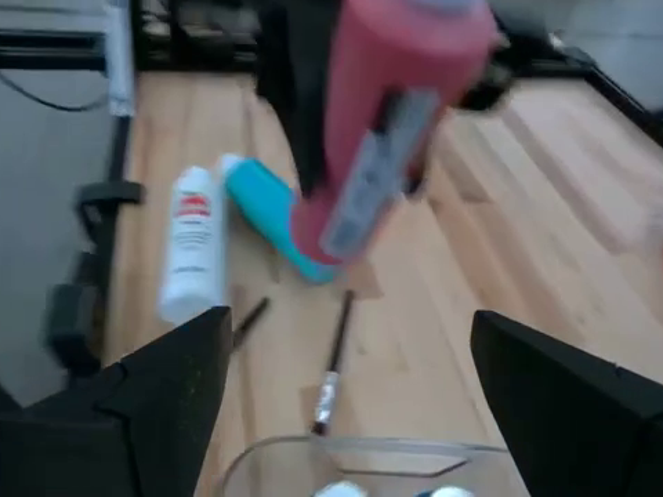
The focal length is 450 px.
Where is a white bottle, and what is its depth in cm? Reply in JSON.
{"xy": [192, 274], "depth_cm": 33.7}
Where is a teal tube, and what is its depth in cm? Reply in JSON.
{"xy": [260, 192], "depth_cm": 41.4}
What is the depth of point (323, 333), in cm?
37.2
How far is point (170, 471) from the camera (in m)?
0.07
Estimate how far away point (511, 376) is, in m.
0.09
